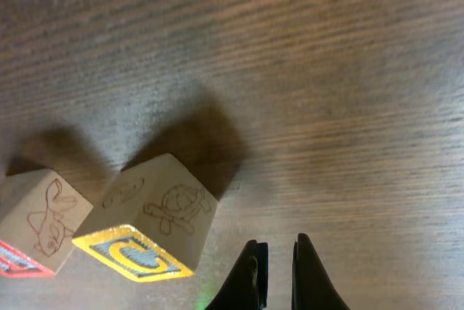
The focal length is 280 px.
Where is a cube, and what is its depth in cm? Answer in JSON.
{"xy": [143, 232], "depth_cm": 7.9}
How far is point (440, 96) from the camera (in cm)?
7.0
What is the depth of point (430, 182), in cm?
9.0
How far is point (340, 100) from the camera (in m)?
0.07
